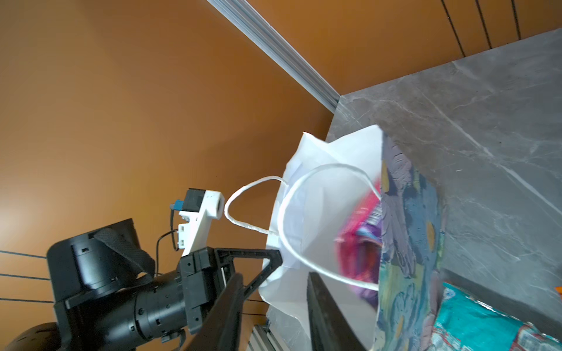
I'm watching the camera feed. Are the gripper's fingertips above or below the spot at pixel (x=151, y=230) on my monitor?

Below.

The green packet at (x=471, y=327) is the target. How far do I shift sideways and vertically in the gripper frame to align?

Right: 25.0cm, down: 19.0cm.

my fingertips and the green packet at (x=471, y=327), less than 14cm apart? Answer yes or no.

No.

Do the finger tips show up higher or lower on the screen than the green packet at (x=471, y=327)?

Higher.

